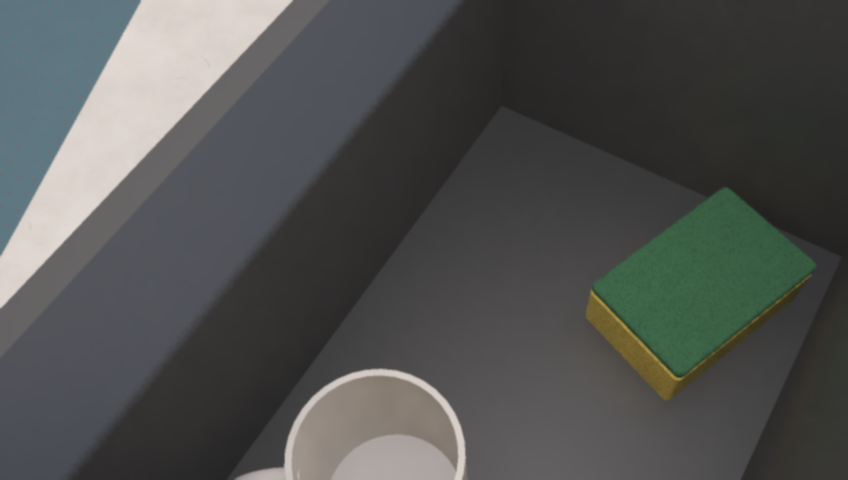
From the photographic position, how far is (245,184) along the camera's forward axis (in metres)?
0.342

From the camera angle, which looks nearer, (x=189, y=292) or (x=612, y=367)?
(x=189, y=292)

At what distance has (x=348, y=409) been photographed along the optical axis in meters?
0.412

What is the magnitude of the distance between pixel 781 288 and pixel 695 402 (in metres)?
0.077

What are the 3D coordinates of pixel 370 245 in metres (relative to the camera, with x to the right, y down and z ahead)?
(-0.031, 0.003, 0.486)

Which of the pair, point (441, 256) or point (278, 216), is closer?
point (278, 216)

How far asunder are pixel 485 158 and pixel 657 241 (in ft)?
0.446

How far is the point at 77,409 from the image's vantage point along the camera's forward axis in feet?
1.022

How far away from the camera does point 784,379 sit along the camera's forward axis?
0.467m

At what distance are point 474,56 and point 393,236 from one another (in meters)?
0.118

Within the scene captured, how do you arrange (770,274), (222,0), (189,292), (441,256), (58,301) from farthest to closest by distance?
(222,0) > (441,256) > (770,274) > (189,292) > (58,301)

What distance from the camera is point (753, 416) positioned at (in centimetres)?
45.8

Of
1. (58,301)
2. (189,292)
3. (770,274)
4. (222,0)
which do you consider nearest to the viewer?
(58,301)

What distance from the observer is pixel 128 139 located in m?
0.588

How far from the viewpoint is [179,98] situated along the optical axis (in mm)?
604

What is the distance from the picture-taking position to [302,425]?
1.241ft

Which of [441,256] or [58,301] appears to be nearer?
[58,301]

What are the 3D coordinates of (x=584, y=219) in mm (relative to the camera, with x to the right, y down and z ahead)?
(101, -13, 527)

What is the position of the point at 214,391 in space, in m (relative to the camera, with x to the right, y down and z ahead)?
(-0.100, 0.072, 0.400)

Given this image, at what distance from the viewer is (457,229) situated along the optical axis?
0.530 metres

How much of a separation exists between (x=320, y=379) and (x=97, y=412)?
17.5 cm

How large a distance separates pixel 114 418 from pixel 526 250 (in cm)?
27.0

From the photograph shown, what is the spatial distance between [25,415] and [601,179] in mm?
371
